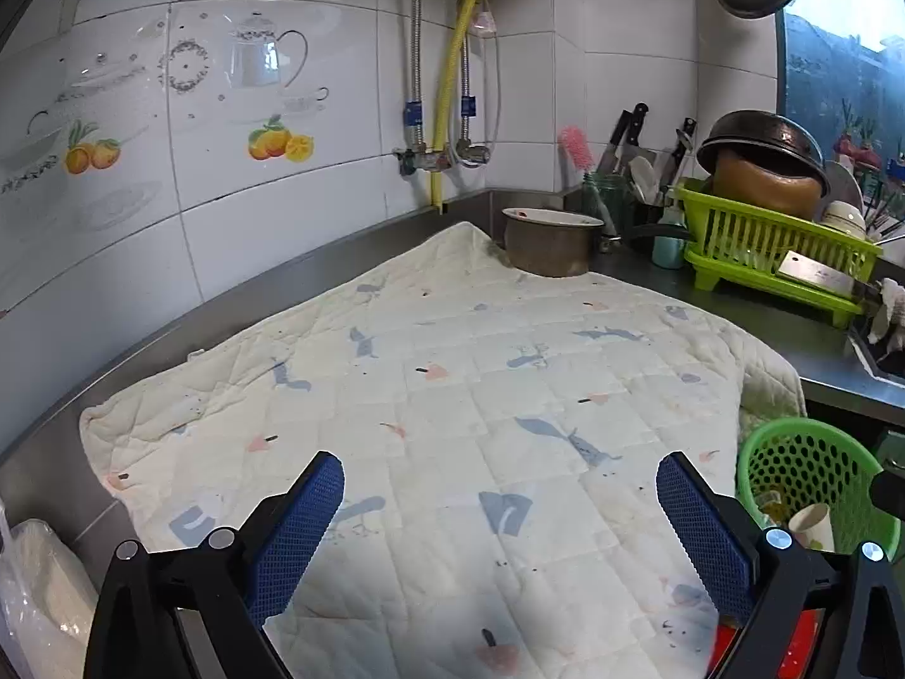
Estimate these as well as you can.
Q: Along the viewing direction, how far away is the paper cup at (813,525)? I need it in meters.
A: about 0.372 m
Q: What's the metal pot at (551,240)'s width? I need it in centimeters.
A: about 16.0 cm
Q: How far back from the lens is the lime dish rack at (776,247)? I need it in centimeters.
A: about 53.5 cm
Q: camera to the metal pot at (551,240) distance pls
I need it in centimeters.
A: about 62.8 cm
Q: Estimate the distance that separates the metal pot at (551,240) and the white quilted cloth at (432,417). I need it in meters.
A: about 0.387 m
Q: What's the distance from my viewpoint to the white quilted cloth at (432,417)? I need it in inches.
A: about 14.4 in
